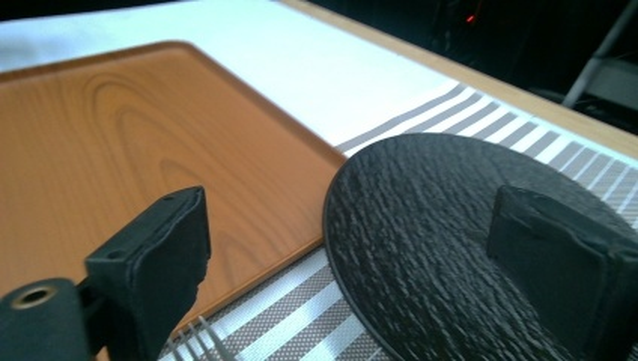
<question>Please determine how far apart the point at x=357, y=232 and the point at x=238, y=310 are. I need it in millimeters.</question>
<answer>84 mm</answer>
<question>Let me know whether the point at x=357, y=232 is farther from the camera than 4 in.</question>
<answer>Yep</answer>
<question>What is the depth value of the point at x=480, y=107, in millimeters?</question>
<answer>375 mm</answer>
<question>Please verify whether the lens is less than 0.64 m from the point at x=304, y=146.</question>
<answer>Yep</answer>
